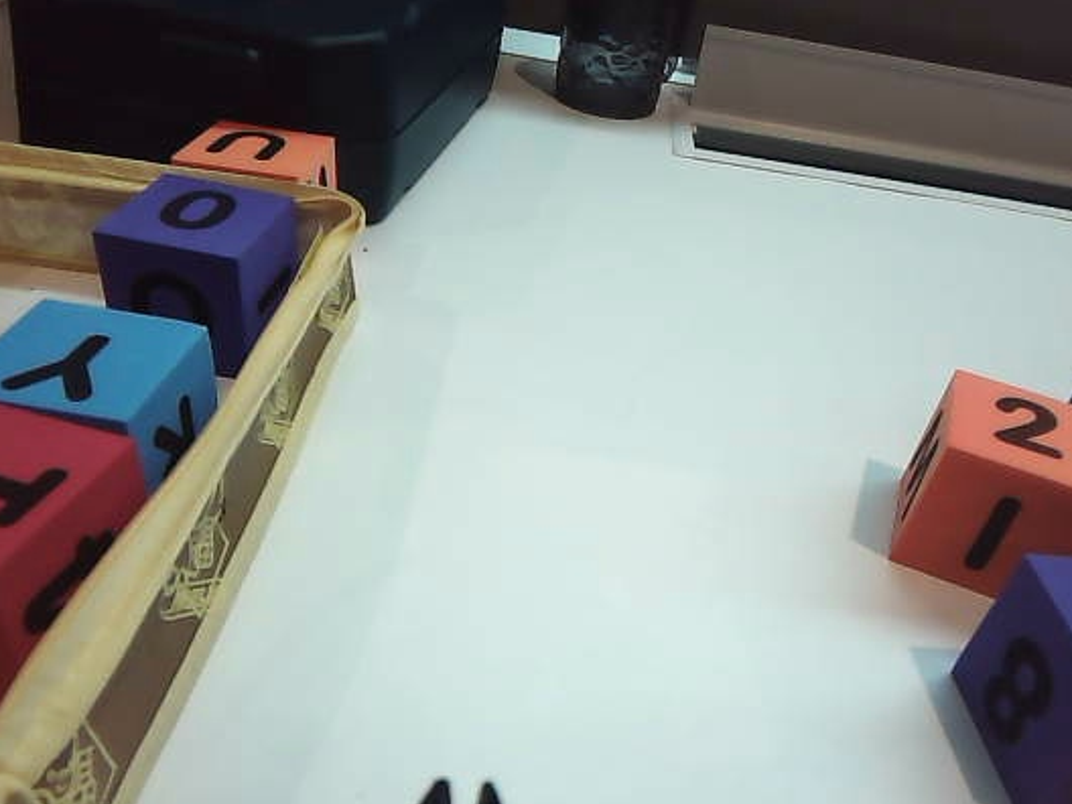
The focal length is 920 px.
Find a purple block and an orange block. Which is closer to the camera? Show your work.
Purple block: at (1068, 675), depth ≈ 22.4 cm
Orange block: at (1006, 482), depth ≈ 28.0 cm
Comparison: 22.4 < 28.0
Answer: purple block
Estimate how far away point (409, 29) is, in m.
0.428
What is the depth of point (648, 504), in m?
0.317
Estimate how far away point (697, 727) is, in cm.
24.8
